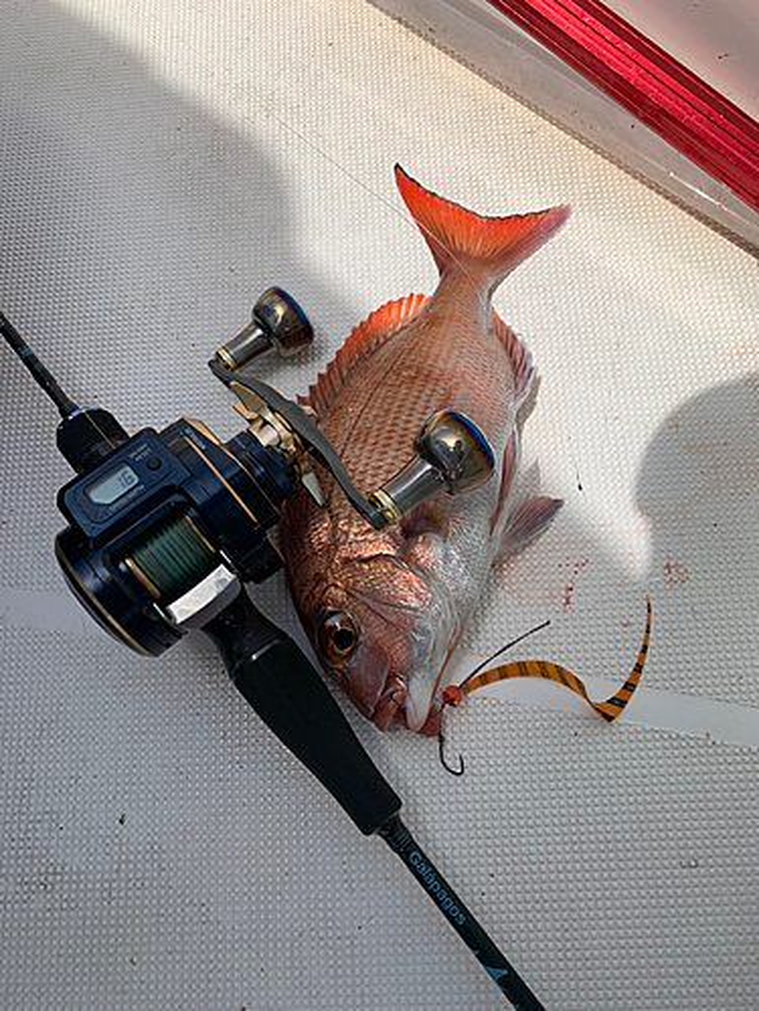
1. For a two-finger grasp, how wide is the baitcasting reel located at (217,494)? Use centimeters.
Just about 12.8 cm.
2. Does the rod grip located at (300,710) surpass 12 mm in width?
yes
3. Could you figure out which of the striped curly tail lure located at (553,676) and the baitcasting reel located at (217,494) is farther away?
I'd go with the striped curly tail lure.
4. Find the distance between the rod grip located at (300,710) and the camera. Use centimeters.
Roughly 37.4 cm.
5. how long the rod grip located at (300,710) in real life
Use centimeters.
My estimate is 8.5 cm.
